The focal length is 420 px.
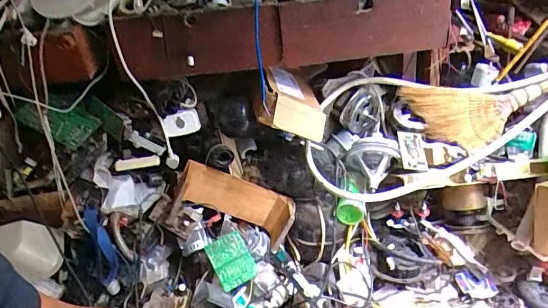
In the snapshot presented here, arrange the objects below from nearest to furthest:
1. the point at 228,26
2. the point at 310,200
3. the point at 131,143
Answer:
1. the point at 228,26
2. the point at 131,143
3. the point at 310,200

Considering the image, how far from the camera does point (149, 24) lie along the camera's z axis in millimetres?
917

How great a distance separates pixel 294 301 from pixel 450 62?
0.76m

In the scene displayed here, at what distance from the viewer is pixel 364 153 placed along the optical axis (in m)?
1.08

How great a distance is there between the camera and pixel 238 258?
1.03 m

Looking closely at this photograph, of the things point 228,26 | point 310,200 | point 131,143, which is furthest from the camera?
point 310,200

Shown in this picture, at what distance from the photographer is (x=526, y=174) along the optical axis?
3.356 feet

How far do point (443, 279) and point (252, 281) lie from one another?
1.594ft

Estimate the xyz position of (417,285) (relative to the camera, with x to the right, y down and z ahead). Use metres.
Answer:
(0.358, 0.328, 1.057)

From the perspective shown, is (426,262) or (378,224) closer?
(426,262)

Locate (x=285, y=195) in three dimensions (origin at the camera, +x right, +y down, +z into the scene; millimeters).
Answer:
(31, 113, 1161)

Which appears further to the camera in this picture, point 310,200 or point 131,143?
point 310,200

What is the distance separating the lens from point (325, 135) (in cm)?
121.5

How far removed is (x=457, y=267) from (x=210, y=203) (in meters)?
0.66

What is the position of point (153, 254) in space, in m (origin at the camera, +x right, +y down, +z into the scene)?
(-0.304, 0.254, 1.065)

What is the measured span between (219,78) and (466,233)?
74.4 centimetres

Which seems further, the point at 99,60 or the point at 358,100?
the point at 358,100

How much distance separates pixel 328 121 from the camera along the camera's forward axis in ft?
3.91

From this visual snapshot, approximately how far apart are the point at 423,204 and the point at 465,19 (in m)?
0.55

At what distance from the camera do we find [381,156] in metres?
1.07

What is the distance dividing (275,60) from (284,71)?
0.04m

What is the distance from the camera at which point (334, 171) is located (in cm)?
107.5

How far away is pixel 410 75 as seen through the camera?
1.21 meters
